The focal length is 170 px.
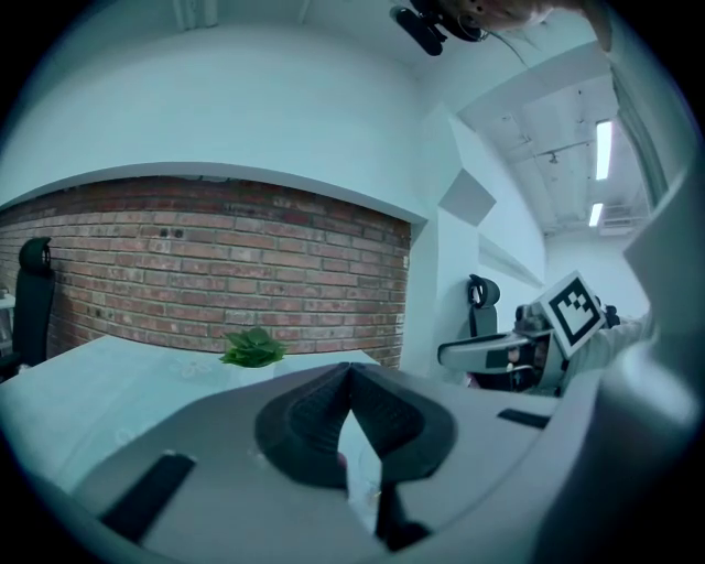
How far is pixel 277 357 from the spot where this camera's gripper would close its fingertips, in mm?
336

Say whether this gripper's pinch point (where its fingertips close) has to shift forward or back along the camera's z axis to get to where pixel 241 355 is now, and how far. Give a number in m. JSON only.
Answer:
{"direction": "forward", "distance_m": 0.203}

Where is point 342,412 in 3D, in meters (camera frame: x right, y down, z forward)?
(-0.006, 0.081, 0.087)

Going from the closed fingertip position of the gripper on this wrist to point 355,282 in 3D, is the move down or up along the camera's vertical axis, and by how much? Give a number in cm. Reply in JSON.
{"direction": "up", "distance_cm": 5.3}

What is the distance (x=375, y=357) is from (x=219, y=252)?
818 millimetres

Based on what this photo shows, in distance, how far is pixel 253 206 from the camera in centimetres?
55.3

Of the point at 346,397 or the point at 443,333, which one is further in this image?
the point at 443,333

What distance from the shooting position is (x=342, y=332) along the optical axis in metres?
0.712

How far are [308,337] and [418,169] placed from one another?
972mm

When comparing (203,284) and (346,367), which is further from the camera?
(203,284)

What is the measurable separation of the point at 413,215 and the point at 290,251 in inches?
22.71

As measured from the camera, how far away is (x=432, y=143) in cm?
68.1

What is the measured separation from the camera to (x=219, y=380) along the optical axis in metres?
0.355

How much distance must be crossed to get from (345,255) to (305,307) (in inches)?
11.06

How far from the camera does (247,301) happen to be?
0.553 metres

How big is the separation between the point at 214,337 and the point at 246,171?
60.5cm

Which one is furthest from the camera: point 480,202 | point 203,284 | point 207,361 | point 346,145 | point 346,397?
point 480,202

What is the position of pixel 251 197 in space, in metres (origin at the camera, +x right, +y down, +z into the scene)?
(-0.387, -0.330, 0.546)

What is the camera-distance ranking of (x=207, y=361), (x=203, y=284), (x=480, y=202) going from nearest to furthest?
(x=207, y=361) → (x=203, y=284) → (x=480, y=202)

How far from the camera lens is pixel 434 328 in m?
0.694

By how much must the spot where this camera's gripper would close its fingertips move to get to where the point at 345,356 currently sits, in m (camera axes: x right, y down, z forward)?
(-0.034, 0.258, 0.552)

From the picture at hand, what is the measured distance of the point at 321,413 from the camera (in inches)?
2.61

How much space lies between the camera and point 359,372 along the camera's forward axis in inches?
3.43

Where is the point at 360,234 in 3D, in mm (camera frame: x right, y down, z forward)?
(43, -224, 745)

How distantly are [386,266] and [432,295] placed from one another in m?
0.262

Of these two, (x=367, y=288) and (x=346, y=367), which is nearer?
(x=346, y=367)

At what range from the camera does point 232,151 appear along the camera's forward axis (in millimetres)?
393
